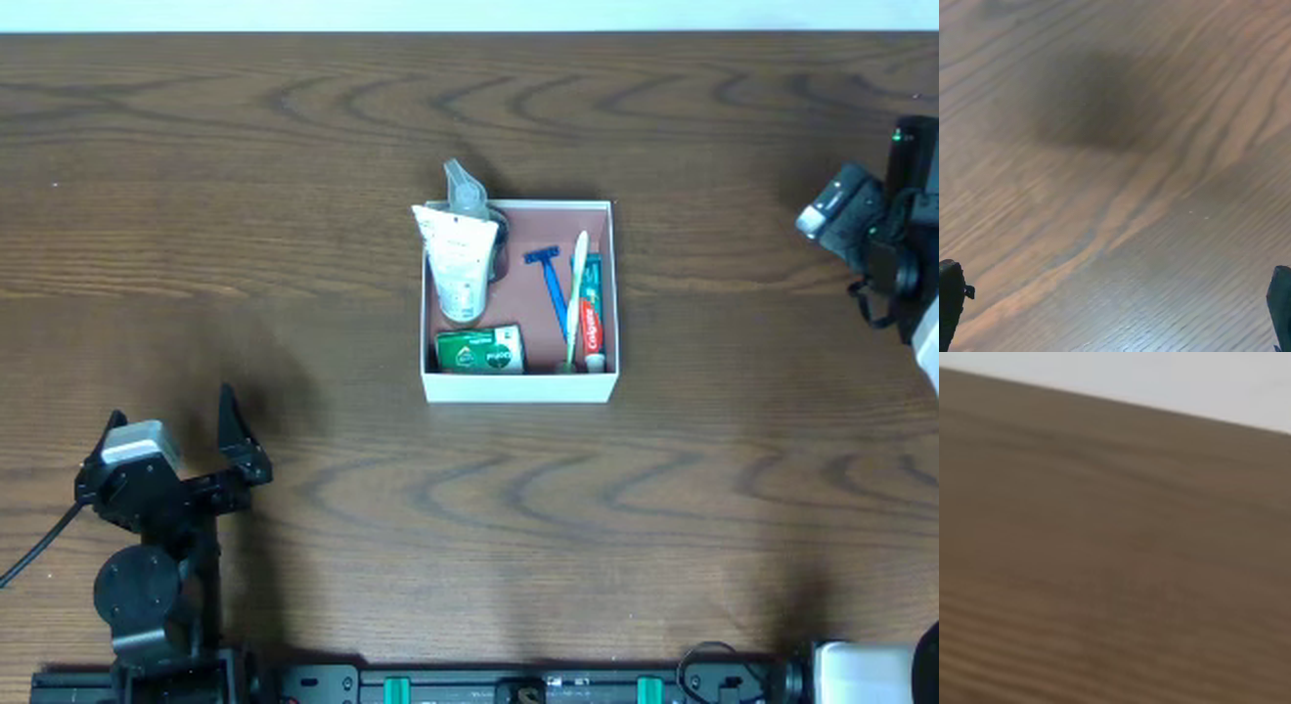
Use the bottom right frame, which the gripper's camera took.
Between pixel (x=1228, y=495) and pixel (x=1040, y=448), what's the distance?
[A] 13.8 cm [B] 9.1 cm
A
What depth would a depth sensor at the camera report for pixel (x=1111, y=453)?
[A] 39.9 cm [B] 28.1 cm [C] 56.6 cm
C
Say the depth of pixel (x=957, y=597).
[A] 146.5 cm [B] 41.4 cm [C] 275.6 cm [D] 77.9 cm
B
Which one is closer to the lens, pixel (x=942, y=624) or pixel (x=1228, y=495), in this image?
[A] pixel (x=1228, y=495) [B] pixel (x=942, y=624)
B
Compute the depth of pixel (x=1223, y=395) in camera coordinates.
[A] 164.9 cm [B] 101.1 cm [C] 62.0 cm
C
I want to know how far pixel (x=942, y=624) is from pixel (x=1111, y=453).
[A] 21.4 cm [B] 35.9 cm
A
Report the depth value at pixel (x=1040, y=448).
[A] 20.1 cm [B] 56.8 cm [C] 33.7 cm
B
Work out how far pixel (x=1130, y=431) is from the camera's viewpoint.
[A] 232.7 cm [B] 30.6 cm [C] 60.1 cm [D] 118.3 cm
C
